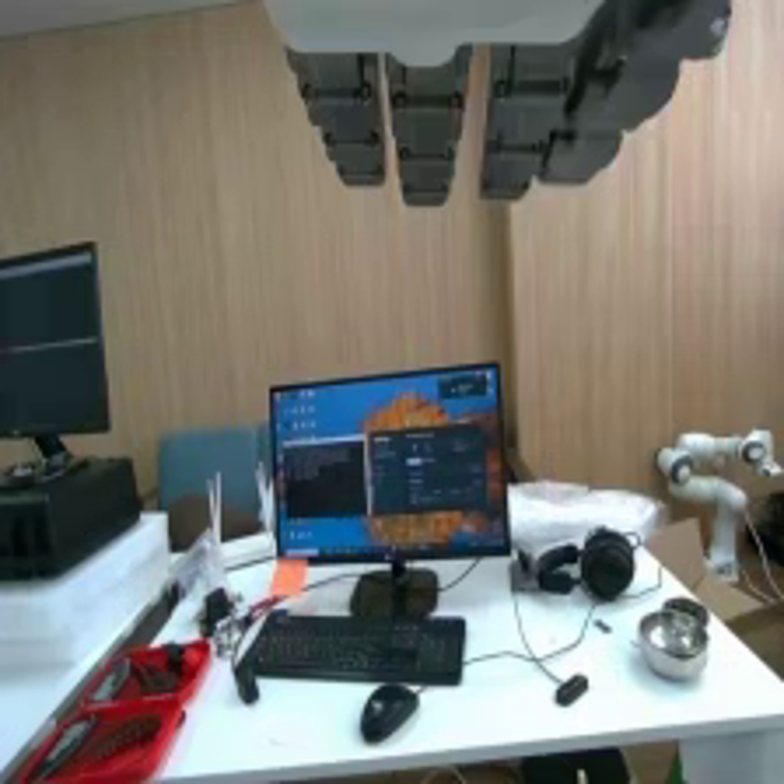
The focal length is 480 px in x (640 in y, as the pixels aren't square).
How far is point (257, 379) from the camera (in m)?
2.778
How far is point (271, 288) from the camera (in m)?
2.739
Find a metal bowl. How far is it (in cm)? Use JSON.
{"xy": [673, 642], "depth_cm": 81.0}
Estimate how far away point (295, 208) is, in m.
2.704
